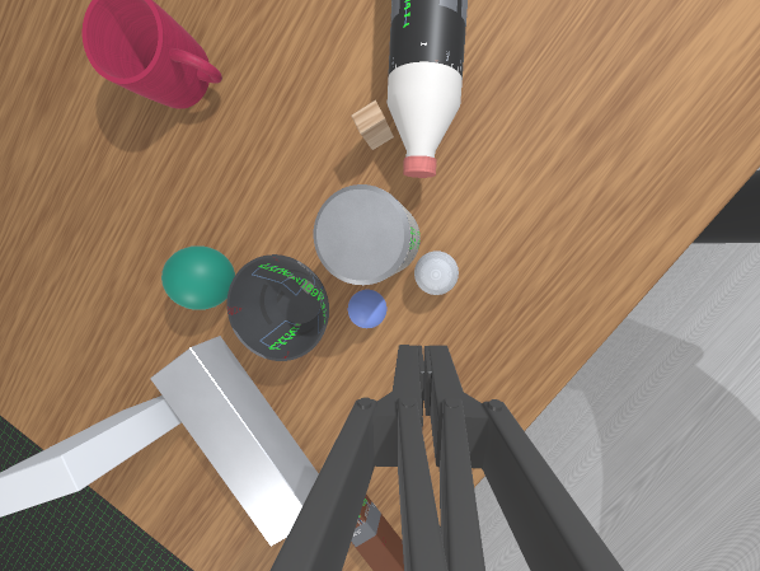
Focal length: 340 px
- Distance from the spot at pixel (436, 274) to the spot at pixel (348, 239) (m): 0.097
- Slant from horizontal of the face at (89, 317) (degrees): 0
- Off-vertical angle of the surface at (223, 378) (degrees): 0
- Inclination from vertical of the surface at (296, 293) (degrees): 90
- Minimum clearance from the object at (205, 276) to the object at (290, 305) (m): 0.017
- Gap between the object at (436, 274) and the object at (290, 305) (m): 0.086
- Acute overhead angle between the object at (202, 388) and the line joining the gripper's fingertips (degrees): 54
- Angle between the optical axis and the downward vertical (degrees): 13
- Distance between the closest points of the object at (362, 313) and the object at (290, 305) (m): 0.019
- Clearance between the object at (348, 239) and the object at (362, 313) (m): 0.016
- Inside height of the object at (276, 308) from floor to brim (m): 0.050
